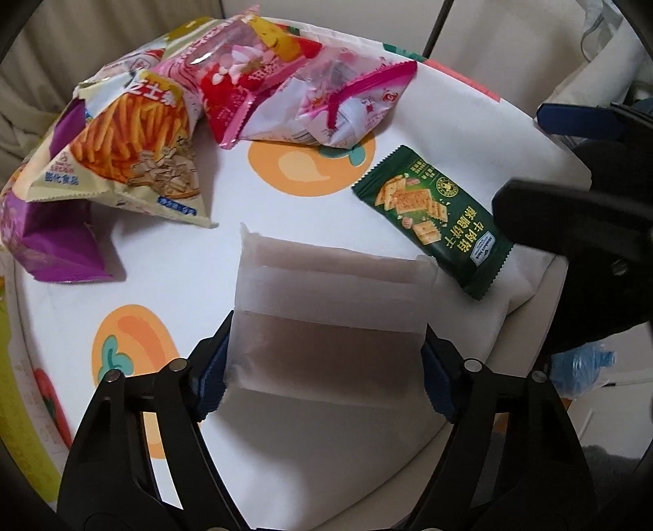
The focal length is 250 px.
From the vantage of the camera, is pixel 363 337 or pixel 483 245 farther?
pixel 483 245

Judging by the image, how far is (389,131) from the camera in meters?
0.14

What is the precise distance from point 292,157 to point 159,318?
0.11m

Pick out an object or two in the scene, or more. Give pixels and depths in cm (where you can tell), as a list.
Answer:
- dark green cracker packet [433,217]: 11.3 cm
- purple bag [53,241]
- translucent white plastic container [331,302]: 8.4 cm

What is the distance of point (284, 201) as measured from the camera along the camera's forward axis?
12.7 centimetres

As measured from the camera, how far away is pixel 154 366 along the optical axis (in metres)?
0.09

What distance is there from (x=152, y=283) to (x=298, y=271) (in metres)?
0.09

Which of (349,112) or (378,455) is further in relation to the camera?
(349,112)

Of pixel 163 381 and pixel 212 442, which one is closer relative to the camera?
pixel 163 381

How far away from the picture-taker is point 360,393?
7.8cm

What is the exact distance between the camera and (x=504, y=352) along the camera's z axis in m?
0.10

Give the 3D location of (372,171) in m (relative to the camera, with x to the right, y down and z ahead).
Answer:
(0.024, -0.041, 0.126)

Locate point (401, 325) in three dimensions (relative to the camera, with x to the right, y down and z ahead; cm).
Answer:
(2.6, 2.6, 8.3)

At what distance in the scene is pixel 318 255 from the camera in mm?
90

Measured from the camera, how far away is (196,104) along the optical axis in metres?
0.12

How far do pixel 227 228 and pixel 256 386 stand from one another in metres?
0.08

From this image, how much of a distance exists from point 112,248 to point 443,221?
0.19 m

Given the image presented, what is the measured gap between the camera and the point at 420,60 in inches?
4.25
